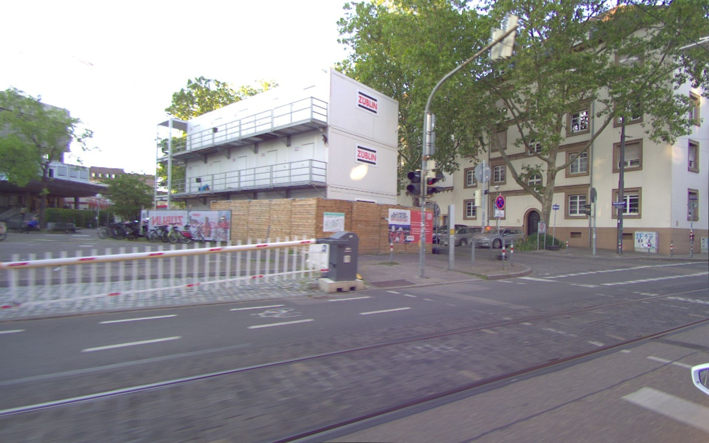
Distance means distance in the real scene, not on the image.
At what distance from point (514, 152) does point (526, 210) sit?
5.23m

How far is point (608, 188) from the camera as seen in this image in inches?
1035

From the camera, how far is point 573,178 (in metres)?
28.4

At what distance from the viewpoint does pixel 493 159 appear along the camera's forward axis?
115 ft

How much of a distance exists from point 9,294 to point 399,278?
8770 millimetres

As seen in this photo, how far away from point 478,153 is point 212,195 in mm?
25452

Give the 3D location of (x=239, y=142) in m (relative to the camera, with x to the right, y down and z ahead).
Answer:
(-7.36, -4.91, 22.65)

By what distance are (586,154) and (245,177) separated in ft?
81.6

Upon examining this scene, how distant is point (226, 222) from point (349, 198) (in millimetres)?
8437

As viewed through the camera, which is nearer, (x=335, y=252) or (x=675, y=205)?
(x=335, y=252)

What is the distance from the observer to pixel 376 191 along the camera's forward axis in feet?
68.6

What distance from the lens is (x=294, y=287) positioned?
9.05 m

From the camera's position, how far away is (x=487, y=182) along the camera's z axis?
35563 millimetres

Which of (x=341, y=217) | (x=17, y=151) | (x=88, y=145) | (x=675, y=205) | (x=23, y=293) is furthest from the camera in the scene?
(x=88, y=145)

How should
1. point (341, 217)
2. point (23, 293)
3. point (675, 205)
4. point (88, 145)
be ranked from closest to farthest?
1. point (23, 293)
2. point (341, 217)
3. point (675, 205)
4. point (88, 145)

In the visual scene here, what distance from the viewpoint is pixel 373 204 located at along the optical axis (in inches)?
721

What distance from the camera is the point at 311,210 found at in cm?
1595

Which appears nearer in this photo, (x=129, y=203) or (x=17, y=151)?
(x=17, y=151)

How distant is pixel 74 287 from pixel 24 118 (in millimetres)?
30532

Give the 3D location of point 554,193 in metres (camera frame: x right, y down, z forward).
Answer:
(16.12, -2.39, 29.64)

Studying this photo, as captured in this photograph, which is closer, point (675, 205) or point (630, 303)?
point (630, 303)

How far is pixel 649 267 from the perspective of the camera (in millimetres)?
14655

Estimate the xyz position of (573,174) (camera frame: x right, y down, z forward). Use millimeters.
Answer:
(16889, -3729, 28442)
